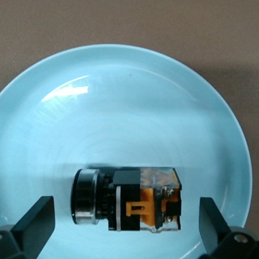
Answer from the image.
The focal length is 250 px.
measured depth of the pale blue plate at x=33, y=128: 0.167 meters
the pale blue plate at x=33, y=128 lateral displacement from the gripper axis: left by 0.064 meters
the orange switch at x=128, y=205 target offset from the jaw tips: right by 0.002 meters / up by 0.012 meters / back by 0.018 meters
